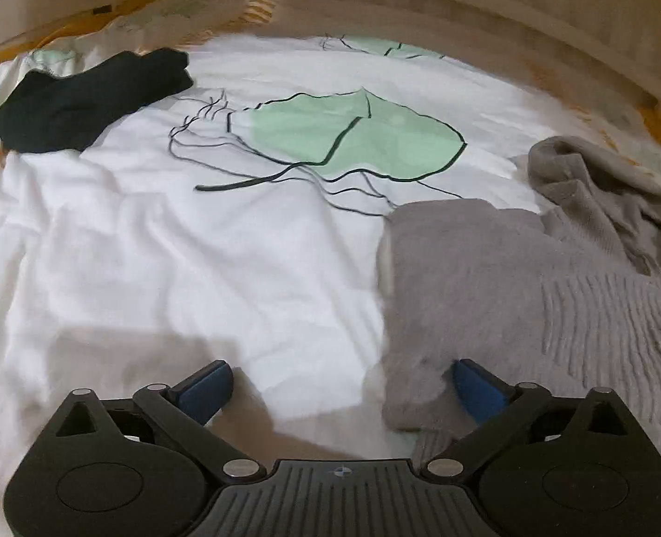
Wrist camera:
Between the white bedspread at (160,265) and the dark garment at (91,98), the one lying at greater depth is the dark garment.
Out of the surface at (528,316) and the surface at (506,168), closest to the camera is the surface at (528,316).
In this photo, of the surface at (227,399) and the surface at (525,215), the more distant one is the surface at (525,215).
